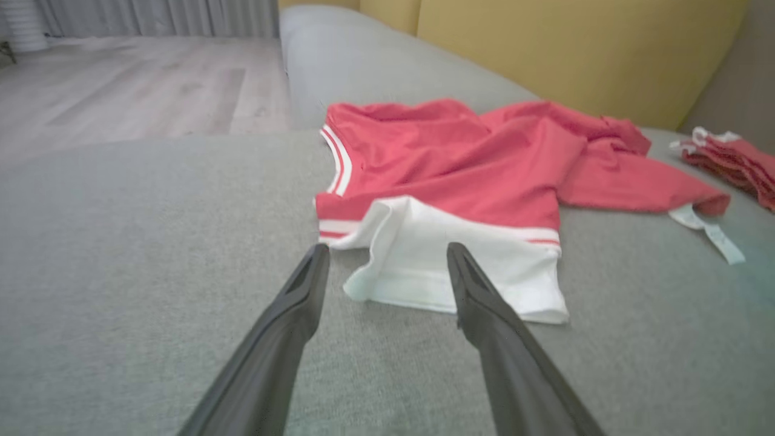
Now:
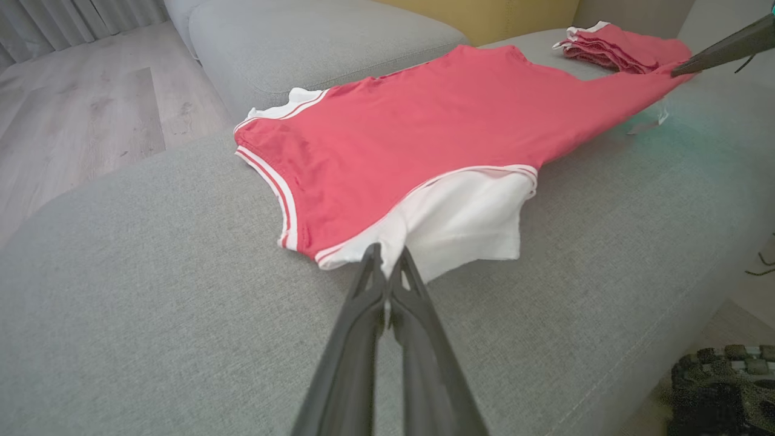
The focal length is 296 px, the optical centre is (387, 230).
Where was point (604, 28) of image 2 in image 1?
[737, 141]
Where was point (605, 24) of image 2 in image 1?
[737, 137]
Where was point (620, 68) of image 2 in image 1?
[759, 193]
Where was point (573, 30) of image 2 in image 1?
[702, 133]
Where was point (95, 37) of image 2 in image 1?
[213, 34]
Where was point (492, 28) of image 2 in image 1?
[587, 113]
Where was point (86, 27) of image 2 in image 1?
[209, 24]
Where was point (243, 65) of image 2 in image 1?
[318, 81]
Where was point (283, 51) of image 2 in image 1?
[361, 78]
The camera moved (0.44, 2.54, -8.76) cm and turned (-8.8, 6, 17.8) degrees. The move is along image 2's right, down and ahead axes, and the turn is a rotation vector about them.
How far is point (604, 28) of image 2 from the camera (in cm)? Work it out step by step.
In image 1: (737, 141)
Lens distortion: too large to triangulate
Depth: about 46.5 cm
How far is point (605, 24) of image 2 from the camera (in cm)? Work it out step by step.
In image 1: (737, 137)
Lens distortion: too large to triangulate
Depth: about 47.7 cm
